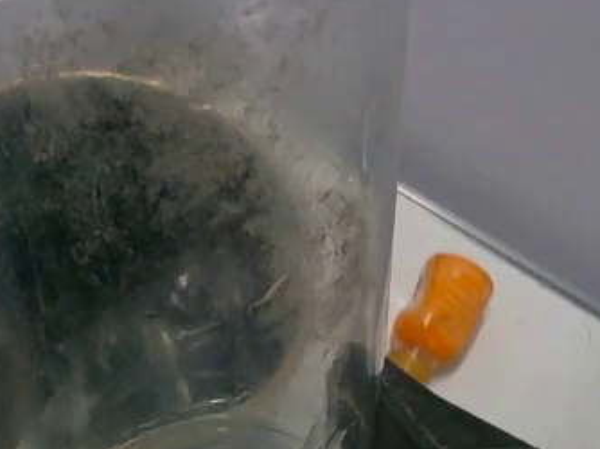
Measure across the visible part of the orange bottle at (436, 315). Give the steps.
True size: about 5.7 cm
Endpoints: (412, 302), (473, 336)
Size in pixels = sqrt((473 - 412)^2 + (336 - 302)^2) = 70 px
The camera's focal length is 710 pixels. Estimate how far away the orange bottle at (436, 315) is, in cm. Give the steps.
Depth = focal length * true size / size in pixels = 710 * 5.7 / 70 = 57.8 cm
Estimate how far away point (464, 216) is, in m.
0.752
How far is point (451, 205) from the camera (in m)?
0.754
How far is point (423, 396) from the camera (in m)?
0.105
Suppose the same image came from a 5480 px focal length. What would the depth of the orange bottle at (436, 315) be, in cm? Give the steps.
Depth = focal length * true size / size in pixels = 5480 * 5.7 / 70 = 446.2 cm
